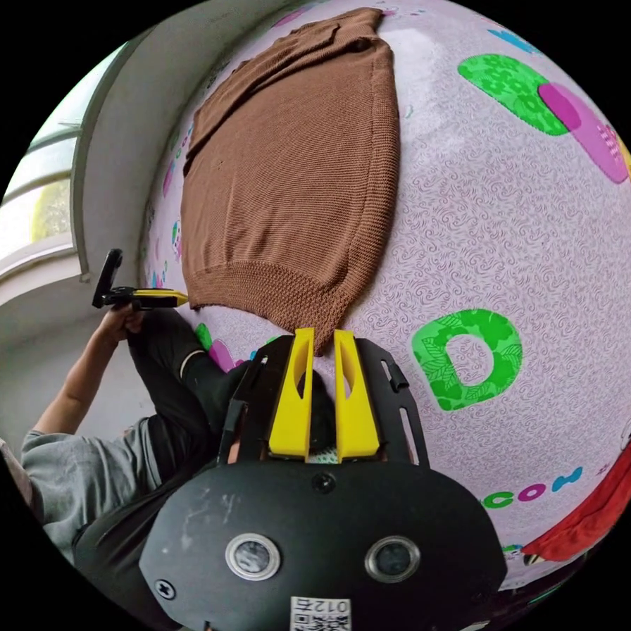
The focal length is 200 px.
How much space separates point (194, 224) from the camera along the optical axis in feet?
1.261

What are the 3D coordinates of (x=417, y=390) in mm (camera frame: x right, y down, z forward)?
(100, 72, 168)

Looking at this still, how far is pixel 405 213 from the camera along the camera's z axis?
6.10 inches

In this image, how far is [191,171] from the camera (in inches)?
14.89

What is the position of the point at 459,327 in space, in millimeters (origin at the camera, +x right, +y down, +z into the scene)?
(121, 8, 139)

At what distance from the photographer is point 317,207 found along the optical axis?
20.1 cm

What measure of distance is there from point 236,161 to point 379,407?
0.398m

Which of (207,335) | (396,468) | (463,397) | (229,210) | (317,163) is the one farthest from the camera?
(207,335)

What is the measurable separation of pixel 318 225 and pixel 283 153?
134mm

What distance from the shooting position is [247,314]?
12.45 inches

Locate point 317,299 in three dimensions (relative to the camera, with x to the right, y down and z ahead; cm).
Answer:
(0.2, -1.7, 21.1)

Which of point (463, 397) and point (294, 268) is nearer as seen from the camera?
point (463, 397)

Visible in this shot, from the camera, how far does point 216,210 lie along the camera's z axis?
31.3 cm

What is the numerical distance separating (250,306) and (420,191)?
0.266 meters

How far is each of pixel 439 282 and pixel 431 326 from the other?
38 millimetres

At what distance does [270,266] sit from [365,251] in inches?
5.16

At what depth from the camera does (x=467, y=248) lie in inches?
5.04

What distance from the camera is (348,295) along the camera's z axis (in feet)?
0.613

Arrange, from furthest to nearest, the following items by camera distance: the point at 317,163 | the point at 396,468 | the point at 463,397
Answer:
the point at 317,163
the point at 463,397
the point at 396,468

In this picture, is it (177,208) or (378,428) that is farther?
(177,208)

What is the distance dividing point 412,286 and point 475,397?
12.0cm

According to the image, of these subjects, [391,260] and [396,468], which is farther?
[391,260]

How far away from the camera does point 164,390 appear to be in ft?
1.310
